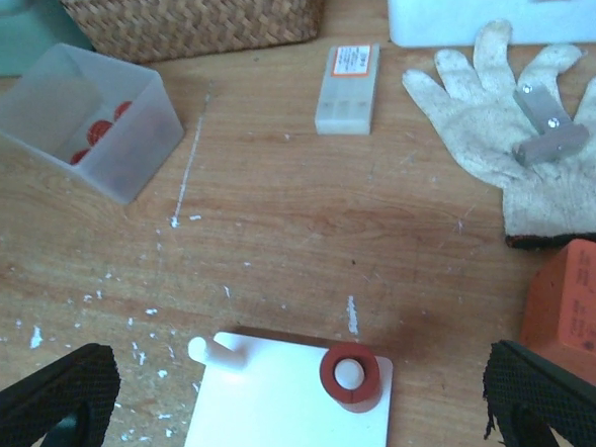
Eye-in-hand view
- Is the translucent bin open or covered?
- The translucent bin is open at the top.
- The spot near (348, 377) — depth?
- around 7.3 inches
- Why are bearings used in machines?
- Bearings reduce friction between moving parts and support their loads.
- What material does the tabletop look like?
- Wood
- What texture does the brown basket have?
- Woven
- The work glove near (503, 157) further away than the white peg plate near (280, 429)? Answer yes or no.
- yes
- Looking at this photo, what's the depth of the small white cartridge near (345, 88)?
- around 13.9 inches
